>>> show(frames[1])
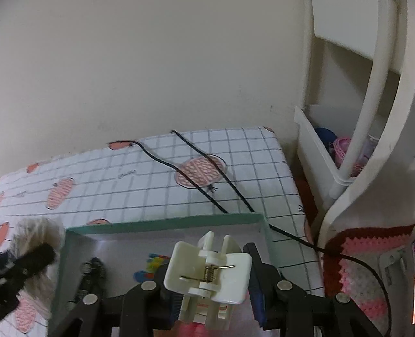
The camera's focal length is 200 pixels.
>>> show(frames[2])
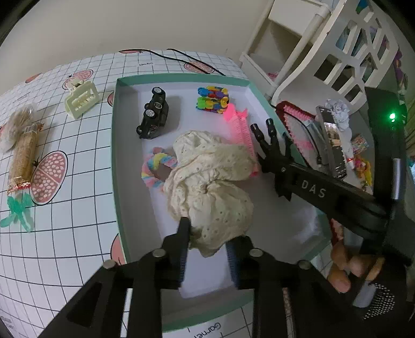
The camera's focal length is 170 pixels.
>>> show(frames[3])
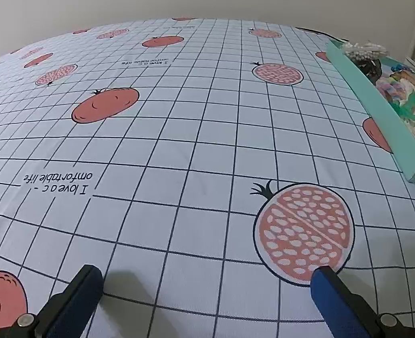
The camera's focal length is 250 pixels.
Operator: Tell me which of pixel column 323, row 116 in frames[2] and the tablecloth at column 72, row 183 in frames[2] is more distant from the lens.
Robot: pixel column 323, row 116 in frames[2]
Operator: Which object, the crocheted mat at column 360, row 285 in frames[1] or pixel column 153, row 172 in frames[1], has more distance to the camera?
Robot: pixel column 153, row 172 in frames[1]
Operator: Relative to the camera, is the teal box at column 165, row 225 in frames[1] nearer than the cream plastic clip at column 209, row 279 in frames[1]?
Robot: No
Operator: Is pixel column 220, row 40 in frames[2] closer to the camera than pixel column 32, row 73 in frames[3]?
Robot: No
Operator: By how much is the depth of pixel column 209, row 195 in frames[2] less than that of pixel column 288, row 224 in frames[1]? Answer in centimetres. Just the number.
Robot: 8.6
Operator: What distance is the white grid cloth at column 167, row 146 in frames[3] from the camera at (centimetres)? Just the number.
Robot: 17.8
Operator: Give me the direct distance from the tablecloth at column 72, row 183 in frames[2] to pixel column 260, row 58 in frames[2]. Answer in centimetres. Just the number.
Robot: 64.0
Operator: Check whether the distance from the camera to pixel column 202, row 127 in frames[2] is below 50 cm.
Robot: Yes
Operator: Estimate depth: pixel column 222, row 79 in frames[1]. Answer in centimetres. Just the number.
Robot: 35.0
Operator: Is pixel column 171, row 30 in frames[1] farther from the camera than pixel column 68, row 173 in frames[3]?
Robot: Yes
